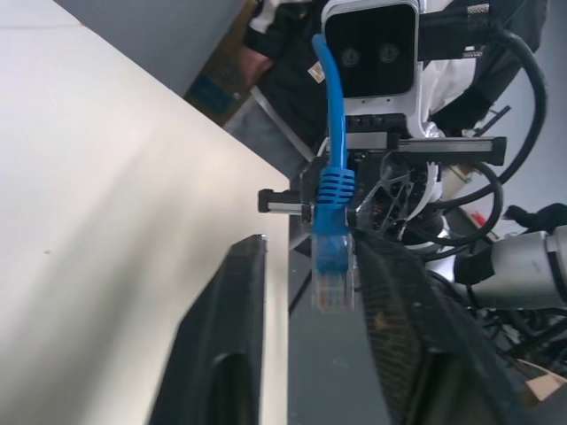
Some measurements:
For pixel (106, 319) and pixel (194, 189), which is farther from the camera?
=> Pixel (194, 189).
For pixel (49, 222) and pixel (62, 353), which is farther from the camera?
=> Pixel (49, 222).
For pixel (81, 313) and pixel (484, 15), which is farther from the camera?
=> Pixel (81, 313).
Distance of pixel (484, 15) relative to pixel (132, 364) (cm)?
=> Roughly 25.5 centimeters.
